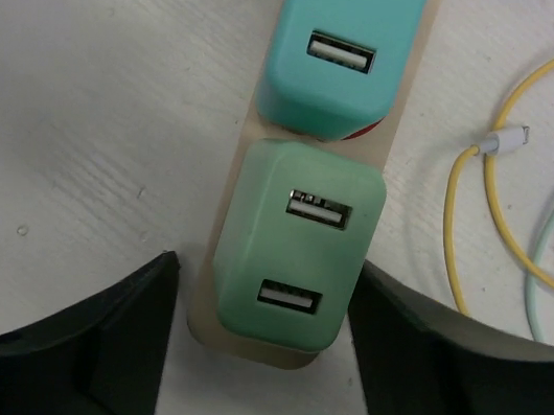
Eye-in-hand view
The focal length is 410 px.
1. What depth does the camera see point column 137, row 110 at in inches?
I'd say 5.8 inches.
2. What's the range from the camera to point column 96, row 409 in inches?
Somewhere near 3.1 inches.
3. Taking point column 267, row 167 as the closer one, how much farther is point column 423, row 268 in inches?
Close to 3.3 inches.
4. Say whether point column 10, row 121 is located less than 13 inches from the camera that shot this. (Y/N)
Y.
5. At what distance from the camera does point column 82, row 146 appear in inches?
I'd estimate 5.8 inches.
